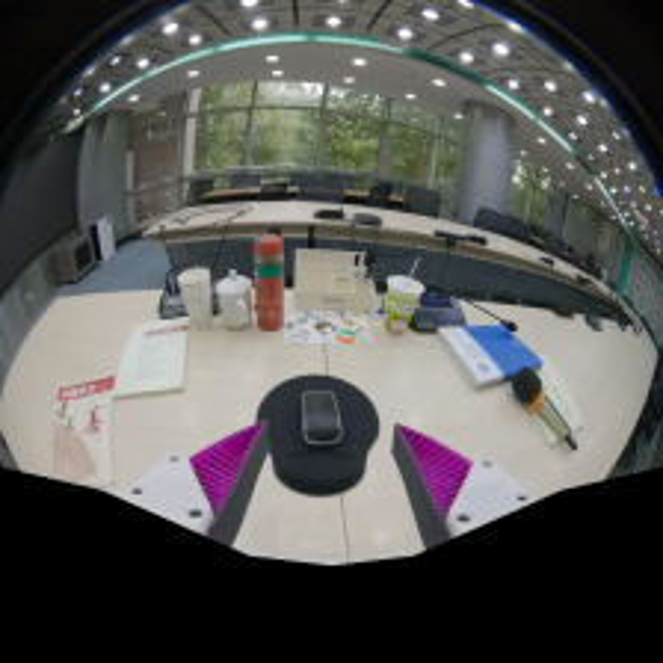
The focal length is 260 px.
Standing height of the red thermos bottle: 22 cm
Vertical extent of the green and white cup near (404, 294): 13 cm
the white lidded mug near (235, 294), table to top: 13 cm
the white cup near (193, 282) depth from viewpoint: 51 cm
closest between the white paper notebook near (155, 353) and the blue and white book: The white paper notebook
